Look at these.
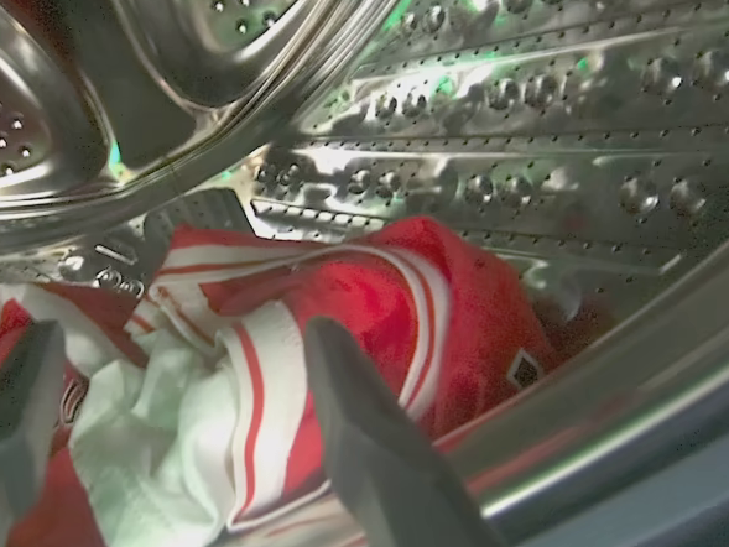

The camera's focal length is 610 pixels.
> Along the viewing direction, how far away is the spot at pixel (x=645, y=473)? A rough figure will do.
Around 159 millimeters
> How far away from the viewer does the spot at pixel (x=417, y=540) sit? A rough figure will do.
Around 74 millimeters
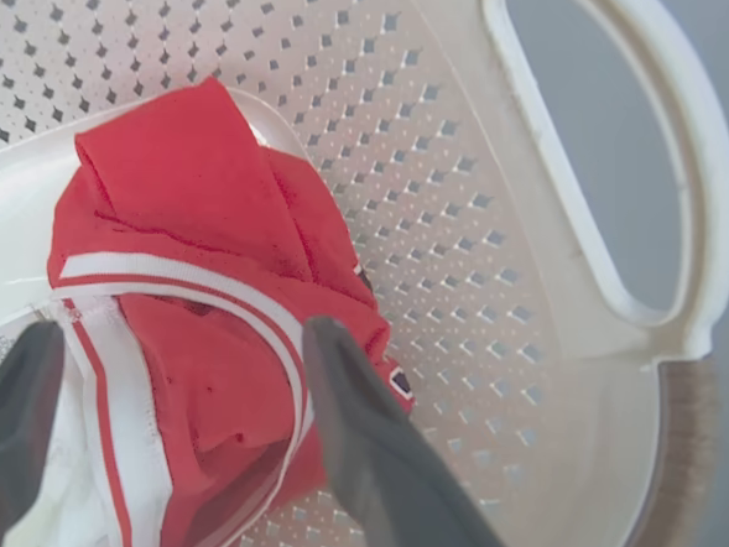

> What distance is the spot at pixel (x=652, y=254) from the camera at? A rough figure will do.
Around 362 millimeters
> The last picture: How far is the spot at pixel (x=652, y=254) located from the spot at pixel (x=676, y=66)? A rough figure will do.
Around 207 millimeters
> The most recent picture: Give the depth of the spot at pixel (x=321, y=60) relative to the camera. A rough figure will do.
Around 261 millimeters
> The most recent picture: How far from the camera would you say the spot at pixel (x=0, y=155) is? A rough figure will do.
Around 252 millimeters
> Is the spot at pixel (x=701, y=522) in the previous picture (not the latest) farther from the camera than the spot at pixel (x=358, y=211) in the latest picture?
No
